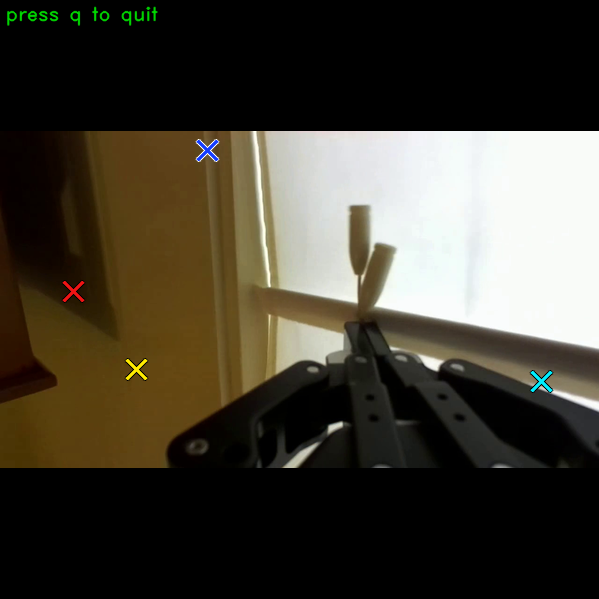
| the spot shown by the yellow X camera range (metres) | 0.335 |
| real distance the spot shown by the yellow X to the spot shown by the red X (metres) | 0.236 |
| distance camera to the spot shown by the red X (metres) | 0.487 |
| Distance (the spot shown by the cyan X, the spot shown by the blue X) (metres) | 0.206 |
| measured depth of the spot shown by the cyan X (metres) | 0.132 |
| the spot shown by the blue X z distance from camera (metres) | 0.206 |
